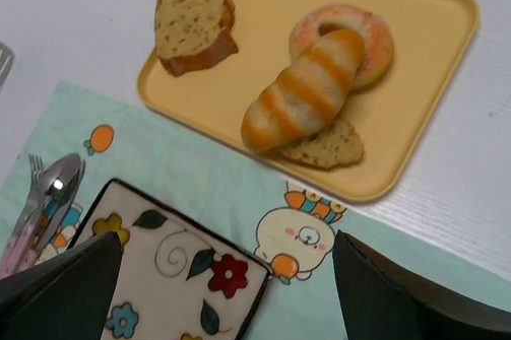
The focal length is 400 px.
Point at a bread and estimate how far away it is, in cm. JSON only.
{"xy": [194, 11], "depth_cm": 42.7}
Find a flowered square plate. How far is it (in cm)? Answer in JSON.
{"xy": [189, 290], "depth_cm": 38.1}
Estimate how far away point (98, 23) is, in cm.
51.5
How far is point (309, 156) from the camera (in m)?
0.36
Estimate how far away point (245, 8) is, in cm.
44.3
